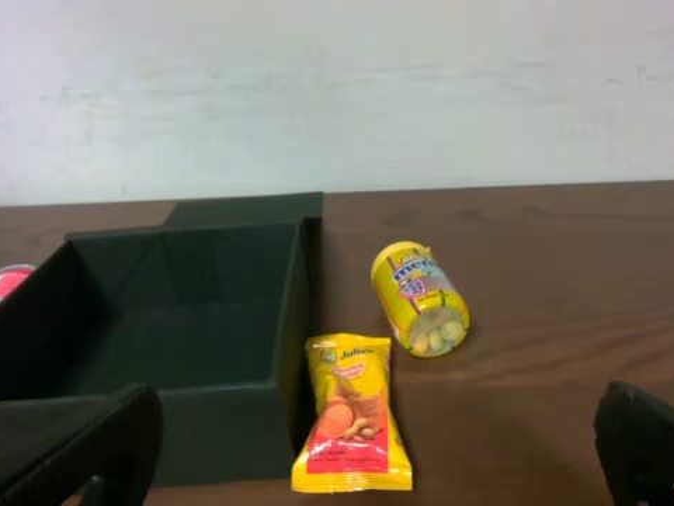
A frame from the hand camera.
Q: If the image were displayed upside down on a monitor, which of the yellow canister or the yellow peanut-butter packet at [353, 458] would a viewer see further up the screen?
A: the yellow peanut-butter packet
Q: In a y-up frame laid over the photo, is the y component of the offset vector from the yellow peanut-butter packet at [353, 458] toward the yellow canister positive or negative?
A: positive
